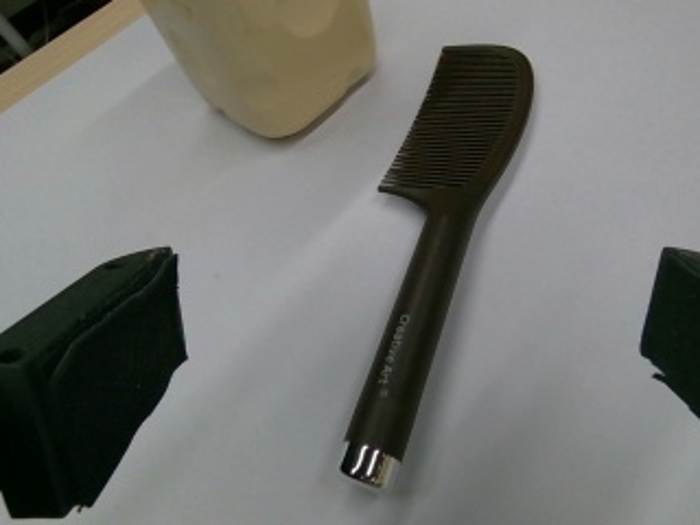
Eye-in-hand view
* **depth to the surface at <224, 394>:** 0.177 meters
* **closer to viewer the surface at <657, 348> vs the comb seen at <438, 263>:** the surface at <657, 348>
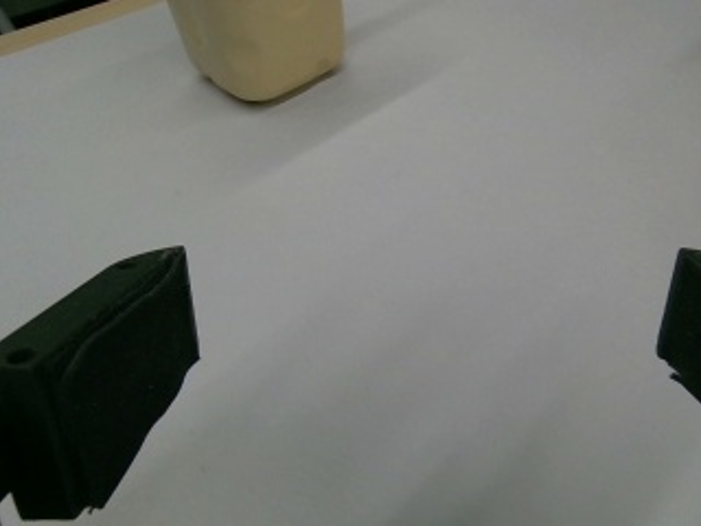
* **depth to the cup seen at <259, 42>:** 0.259 meters
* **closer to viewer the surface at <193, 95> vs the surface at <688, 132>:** the surface at <688, 132>
